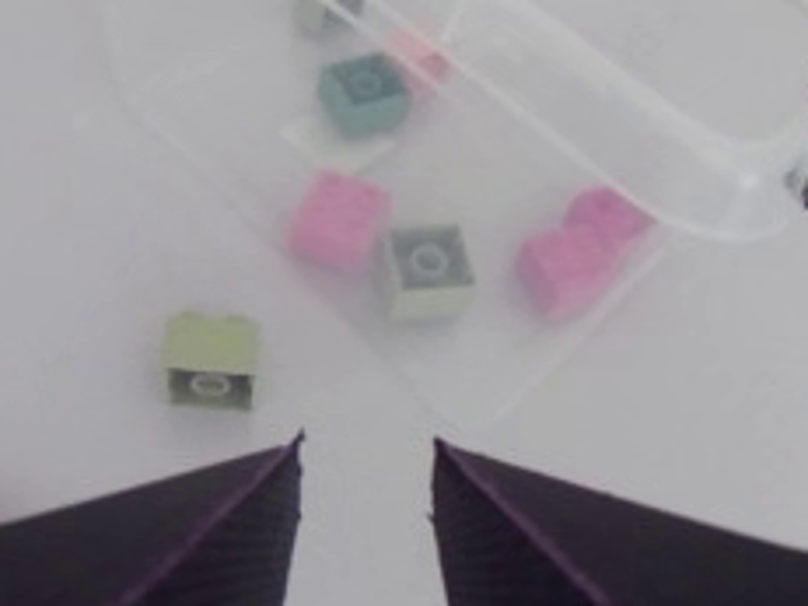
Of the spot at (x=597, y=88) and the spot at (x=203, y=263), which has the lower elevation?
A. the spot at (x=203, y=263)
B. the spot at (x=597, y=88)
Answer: A
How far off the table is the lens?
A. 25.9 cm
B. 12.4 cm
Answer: A
